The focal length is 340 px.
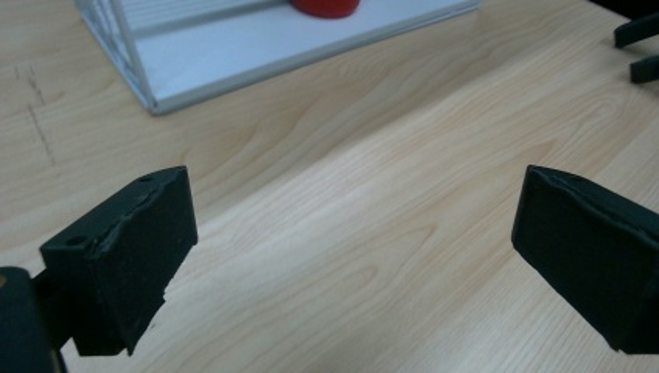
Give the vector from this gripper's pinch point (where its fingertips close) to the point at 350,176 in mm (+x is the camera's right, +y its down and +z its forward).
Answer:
(4, -9, 120)

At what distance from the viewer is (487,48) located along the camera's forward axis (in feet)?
1.174

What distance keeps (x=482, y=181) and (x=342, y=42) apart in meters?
0.172

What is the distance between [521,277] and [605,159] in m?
0.155

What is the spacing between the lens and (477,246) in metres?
0.209

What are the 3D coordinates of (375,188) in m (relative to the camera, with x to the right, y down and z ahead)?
(0.031, 0.001, 0.227)

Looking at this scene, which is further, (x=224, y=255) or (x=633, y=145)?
(x=633, y=145)

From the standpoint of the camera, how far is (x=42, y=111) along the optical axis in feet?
0.780

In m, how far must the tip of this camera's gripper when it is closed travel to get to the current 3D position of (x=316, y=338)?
0.093

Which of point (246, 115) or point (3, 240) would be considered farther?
point (246, 115)

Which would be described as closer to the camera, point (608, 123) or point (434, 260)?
point (434, 260)

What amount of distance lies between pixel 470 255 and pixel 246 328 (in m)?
0.135

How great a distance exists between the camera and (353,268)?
0.192 m

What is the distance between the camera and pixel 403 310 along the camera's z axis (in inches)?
7.09

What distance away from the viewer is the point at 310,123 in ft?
0.844

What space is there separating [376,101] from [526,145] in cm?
12.6

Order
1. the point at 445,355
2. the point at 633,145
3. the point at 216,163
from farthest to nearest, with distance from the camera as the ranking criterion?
the point at 633,145, the point at 216,163, the point at 445,355

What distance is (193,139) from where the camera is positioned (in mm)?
237

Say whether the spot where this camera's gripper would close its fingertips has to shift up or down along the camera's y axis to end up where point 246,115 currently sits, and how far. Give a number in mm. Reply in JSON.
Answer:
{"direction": "up", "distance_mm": 56}

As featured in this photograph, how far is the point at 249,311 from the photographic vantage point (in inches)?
6.73

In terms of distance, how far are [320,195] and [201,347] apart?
108 millimetres

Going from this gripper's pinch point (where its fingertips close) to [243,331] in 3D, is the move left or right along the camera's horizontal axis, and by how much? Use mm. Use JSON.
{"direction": "left", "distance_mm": 52}

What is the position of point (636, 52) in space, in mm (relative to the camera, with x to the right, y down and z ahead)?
(368, -162, 403)

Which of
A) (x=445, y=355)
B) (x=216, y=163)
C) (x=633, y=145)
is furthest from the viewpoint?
(x=633, y=145)

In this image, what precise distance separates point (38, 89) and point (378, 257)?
10.92 inches

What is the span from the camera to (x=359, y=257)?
19.6 cm

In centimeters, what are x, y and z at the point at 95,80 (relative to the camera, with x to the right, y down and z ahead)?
(-18.4, -8.4, 26.3)
